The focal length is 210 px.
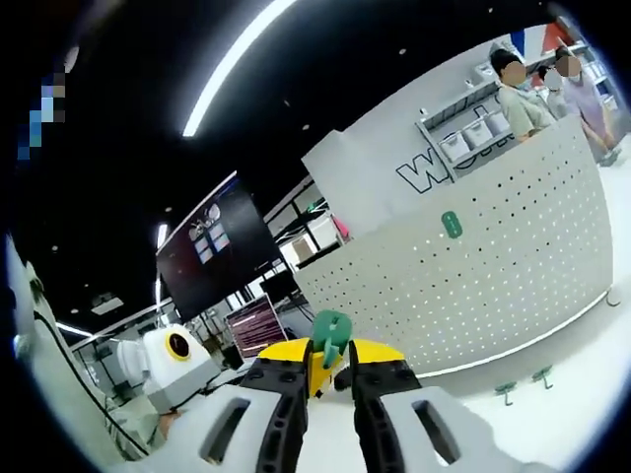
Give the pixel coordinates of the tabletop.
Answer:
(582,393)

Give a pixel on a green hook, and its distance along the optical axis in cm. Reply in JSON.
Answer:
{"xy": [452, 225], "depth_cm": 28.8}

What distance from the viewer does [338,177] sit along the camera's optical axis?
2857 millimetres

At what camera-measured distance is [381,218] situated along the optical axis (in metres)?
2.693

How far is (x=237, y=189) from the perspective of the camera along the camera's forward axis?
0.632 m

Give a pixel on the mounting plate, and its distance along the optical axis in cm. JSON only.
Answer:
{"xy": [494, 277], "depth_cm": 26.5}

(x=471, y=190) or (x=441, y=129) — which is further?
(x=441, y=129)

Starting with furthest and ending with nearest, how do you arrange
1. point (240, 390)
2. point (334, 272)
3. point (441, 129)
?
point (441, 129) > point (334, 272) > point (240, 390)

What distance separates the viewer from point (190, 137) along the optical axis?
53.37 inches

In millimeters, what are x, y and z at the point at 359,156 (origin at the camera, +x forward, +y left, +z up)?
(2701, -439, 1191)

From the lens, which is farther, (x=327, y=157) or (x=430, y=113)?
(x=327, y=157)

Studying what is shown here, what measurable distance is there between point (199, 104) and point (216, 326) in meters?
4.136

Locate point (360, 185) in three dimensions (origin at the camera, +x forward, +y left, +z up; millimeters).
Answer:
(2734, -442, 763)

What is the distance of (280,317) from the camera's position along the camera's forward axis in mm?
2553

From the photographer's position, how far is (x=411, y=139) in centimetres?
236.3

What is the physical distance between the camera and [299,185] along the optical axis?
4035 millimetres

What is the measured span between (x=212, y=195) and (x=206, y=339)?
3.964 metres

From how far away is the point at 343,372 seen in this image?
54.8cm

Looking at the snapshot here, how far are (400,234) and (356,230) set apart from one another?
2.577 metres

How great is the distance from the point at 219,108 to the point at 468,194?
2368 mm

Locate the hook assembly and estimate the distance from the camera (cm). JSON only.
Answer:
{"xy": [331, 334], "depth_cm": 11.7}
